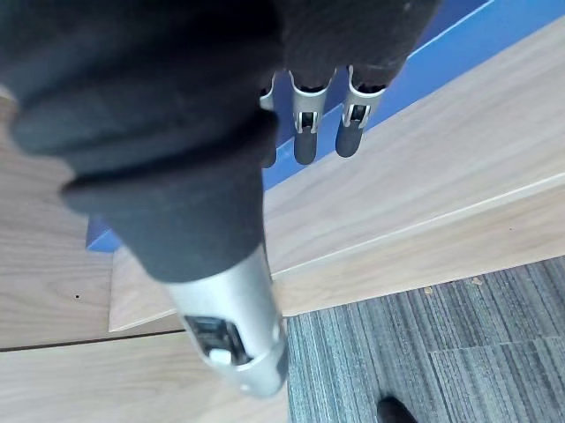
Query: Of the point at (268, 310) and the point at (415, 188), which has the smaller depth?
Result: The point at (268, 310).
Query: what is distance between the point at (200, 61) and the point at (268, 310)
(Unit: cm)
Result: 5.1 cm.
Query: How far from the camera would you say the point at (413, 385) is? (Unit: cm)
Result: 53.9 cm.
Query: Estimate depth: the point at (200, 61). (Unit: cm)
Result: 4.0 cm.
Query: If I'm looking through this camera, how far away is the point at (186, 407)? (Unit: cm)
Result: 47.4 cm.
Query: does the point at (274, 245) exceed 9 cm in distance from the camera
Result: Yes.
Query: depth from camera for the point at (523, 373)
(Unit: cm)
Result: 43.6 cm.
